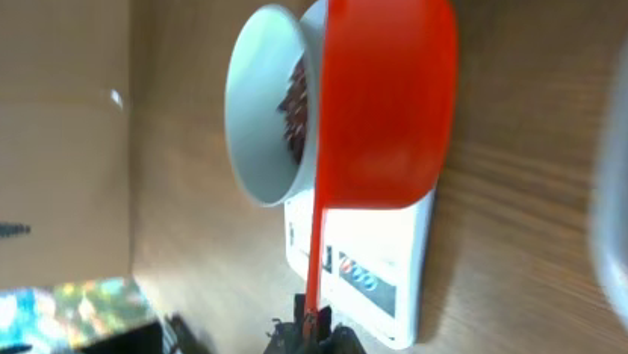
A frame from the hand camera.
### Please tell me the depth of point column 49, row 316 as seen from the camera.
104.6 inches

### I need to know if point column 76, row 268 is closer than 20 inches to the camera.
No

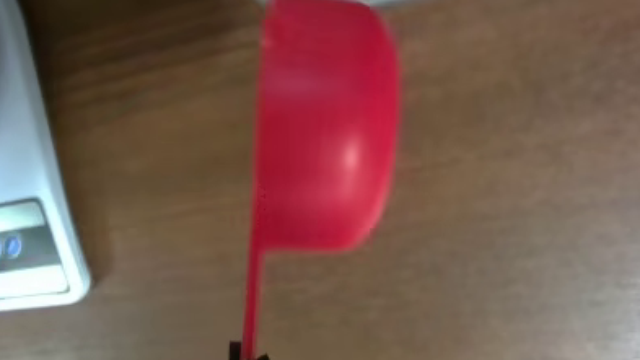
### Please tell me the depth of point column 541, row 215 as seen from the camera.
9.6 inches

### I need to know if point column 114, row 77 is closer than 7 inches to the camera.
No

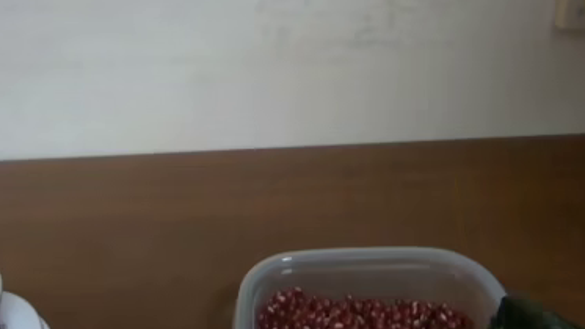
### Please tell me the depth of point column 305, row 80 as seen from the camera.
24.7 inches

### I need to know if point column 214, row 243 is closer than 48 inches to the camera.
Yes

